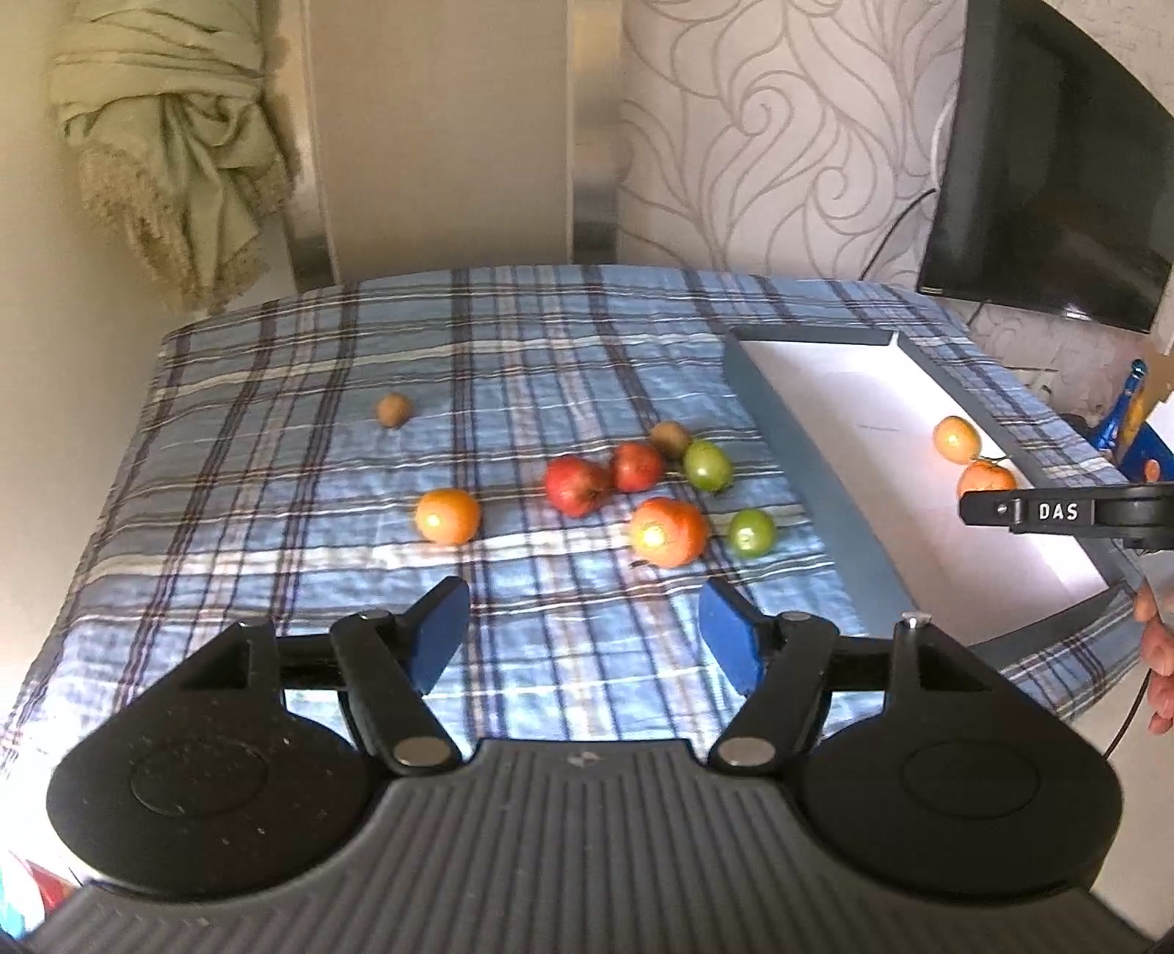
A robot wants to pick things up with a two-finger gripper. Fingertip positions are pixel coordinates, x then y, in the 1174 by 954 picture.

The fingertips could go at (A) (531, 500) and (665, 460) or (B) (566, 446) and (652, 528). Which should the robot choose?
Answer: A

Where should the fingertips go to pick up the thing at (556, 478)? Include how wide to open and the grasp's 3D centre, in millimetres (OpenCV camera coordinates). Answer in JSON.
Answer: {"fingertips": [[531, 507], [668, 461]], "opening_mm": 88, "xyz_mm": [10, 13, 313]}

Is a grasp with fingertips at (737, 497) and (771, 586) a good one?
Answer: Yes

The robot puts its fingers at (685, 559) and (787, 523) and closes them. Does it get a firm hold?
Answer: No

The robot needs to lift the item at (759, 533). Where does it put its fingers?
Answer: [[733, 500], [770, 581]]

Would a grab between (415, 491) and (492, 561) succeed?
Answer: Yes

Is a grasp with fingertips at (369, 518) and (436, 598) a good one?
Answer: No

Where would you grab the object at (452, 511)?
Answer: [[401, 551], [495, 499]]

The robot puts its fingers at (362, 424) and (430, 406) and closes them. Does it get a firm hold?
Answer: Yes

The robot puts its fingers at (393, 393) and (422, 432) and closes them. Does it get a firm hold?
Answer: Yes

